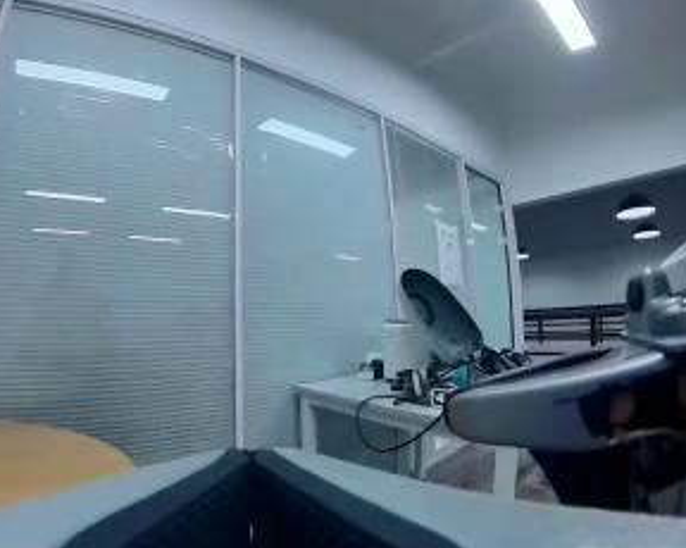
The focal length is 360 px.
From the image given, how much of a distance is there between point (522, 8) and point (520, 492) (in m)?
3.52

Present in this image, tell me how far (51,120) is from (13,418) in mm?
1095

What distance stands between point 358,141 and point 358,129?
0.09 metres

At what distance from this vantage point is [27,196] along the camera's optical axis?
908mm

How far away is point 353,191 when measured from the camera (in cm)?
209.0

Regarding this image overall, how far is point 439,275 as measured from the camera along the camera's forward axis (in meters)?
2.66

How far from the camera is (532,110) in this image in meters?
3.77

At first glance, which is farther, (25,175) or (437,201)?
(437,201)

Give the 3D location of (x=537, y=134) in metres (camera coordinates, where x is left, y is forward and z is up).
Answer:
(-2.177, 3.775, 1.485)

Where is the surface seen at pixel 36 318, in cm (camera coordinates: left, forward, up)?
(100.0, 90.7, -15.5)

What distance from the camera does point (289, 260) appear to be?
170.0 centimetres

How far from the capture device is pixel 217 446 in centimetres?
134.7

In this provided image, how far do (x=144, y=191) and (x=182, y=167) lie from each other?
0.21 metres

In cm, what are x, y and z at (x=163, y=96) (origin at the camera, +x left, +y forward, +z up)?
(73.9, 131.5, 78.1)

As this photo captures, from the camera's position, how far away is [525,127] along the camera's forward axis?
3.85 meters

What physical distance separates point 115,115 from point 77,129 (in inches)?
6.76

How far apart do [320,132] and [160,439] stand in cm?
174.6

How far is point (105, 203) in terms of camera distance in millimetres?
1114

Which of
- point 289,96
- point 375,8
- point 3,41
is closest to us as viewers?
point 3,41

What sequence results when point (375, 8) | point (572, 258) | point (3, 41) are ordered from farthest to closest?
point (572, 258), point (375, 8), point (3, 41)

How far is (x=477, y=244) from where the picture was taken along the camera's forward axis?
3.25 metres

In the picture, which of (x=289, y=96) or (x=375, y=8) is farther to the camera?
(x=375, y=8)

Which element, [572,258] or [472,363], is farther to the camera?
[572,258]
